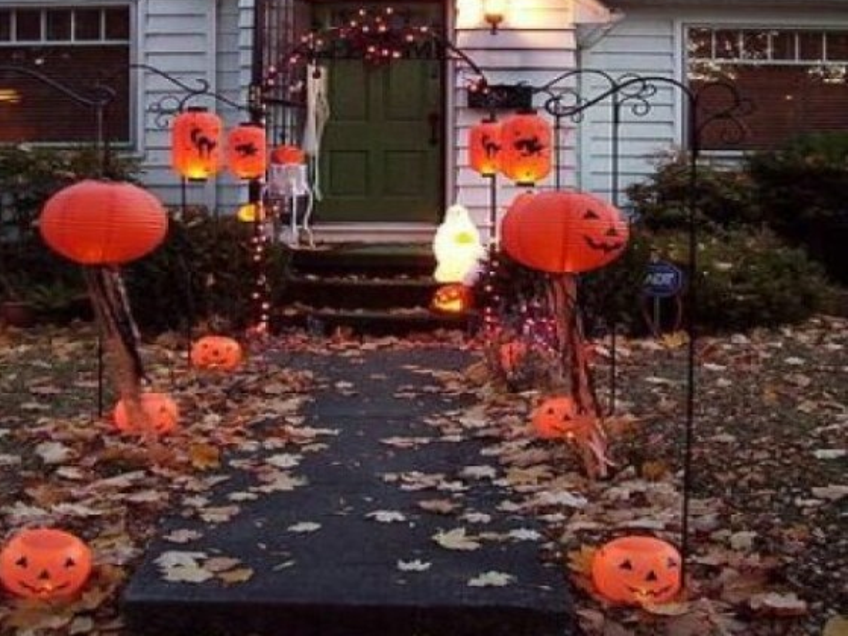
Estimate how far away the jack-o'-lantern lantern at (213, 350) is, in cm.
771.9
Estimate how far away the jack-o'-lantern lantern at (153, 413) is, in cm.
584.8
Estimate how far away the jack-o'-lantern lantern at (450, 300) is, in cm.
933.6
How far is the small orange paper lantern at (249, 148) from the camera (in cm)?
864.8
